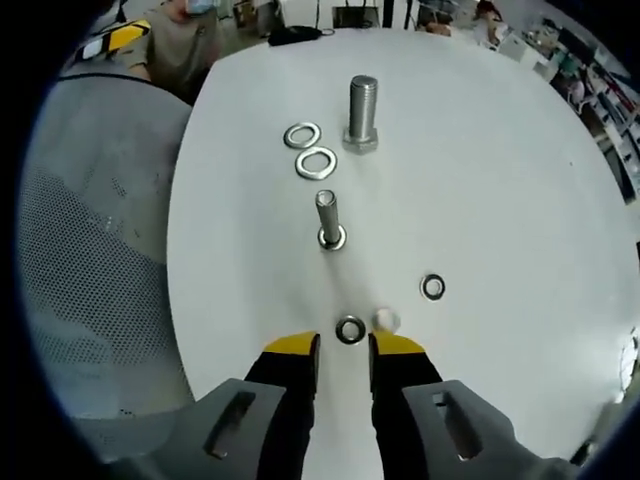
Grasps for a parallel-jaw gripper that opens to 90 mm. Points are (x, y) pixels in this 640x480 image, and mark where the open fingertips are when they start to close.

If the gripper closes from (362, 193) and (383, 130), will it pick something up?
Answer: No

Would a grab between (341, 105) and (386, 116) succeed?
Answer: Yes

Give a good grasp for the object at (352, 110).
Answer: [[339, 113], [384, 113]]

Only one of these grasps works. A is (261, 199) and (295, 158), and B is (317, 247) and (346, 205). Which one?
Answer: B

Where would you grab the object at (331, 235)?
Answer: [[311, 206], [351, 241]]

